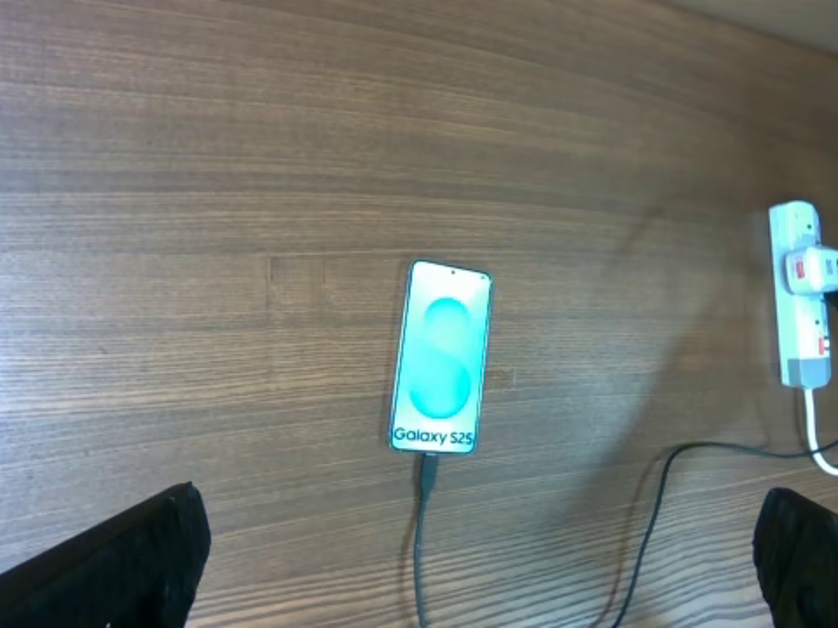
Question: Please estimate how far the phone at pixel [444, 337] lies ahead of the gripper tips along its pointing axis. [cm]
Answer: 32.0 centimetres

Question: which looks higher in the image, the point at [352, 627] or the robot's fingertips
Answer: The robot's fingertips

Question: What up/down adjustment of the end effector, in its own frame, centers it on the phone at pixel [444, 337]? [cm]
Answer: Down: 13.8 centimetres

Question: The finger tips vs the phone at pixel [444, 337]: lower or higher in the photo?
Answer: Lower

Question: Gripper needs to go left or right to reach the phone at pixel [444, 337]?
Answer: Left

